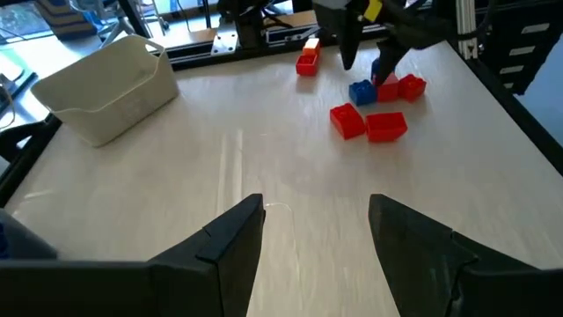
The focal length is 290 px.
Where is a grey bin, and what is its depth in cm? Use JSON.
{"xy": [108, 78], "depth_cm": 52.4}
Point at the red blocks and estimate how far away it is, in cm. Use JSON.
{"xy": [371, 121], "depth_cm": 37.4}
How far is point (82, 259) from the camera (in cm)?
33.2
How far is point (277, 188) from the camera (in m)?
0.355
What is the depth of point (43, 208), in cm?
39.3
